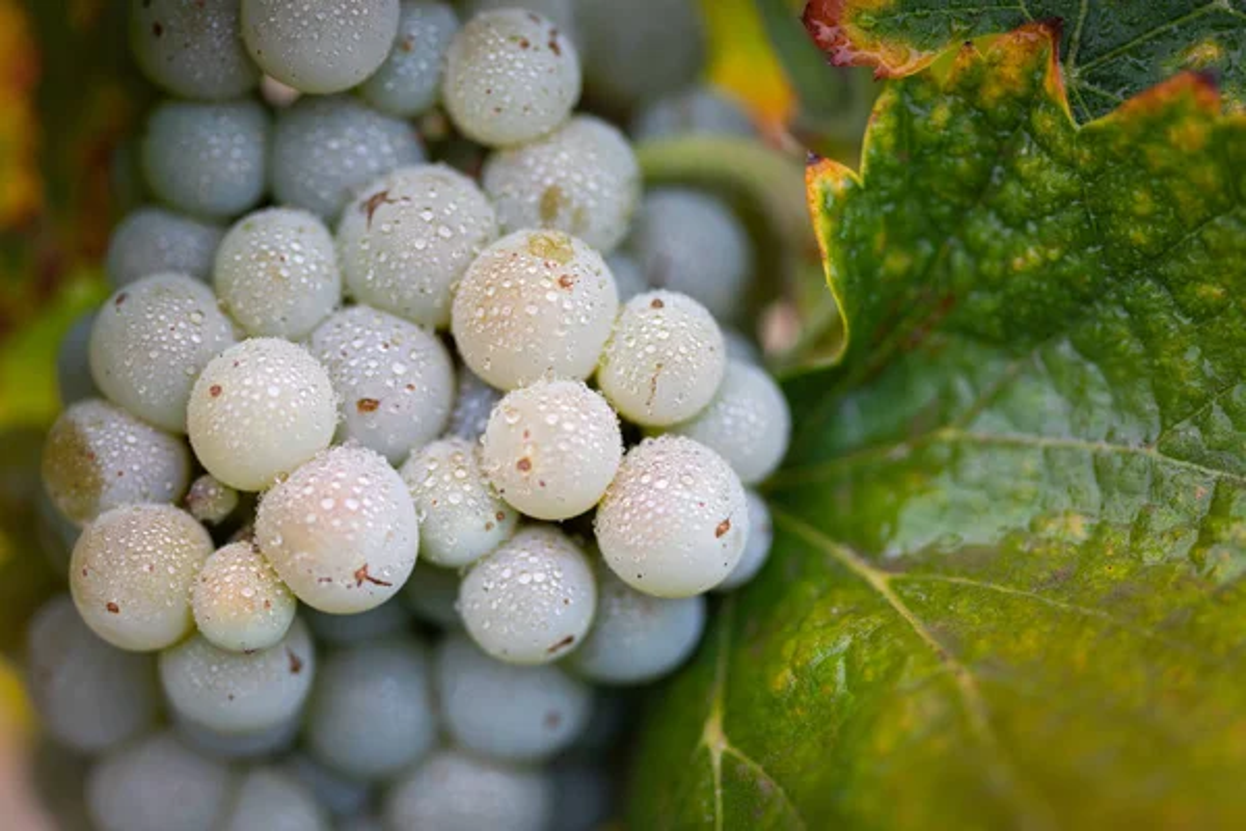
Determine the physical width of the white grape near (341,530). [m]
0.014m

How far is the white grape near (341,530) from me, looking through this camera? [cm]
16.8cm

